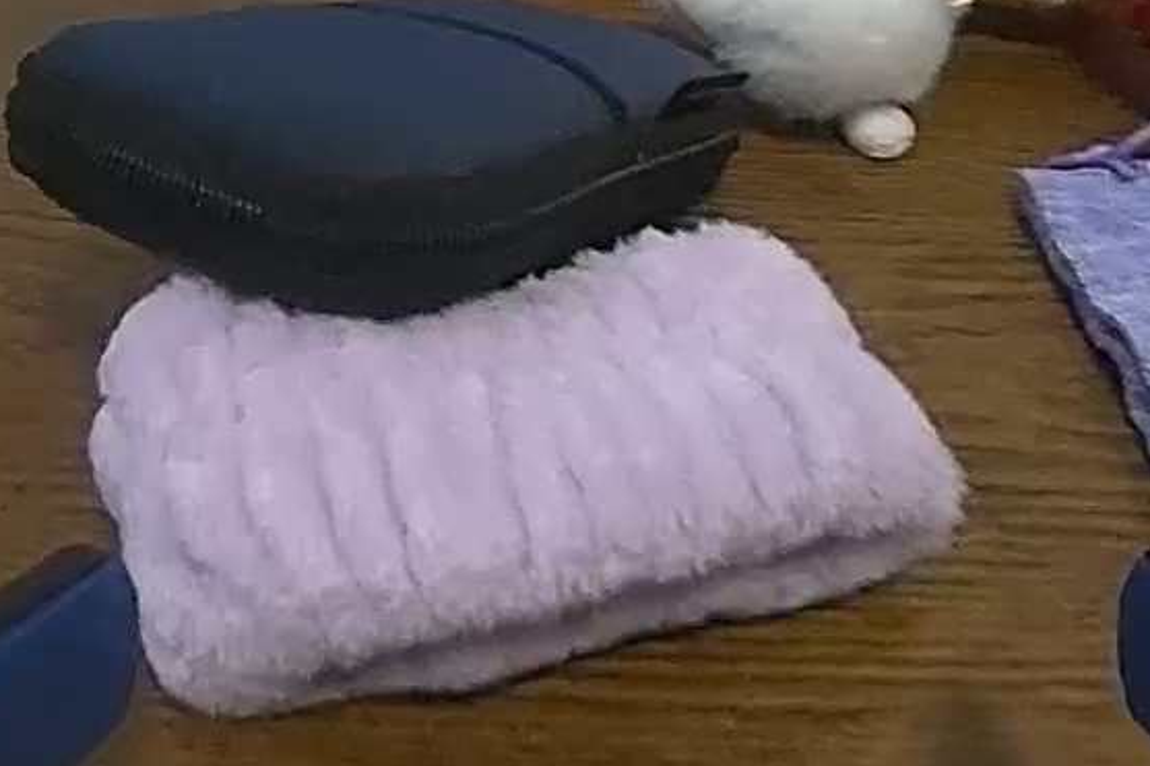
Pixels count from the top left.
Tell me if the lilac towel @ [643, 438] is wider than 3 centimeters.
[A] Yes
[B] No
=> A
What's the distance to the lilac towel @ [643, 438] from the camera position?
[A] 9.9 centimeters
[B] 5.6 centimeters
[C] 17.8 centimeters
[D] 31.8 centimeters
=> C
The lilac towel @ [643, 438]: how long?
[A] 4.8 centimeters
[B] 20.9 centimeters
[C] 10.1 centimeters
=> C
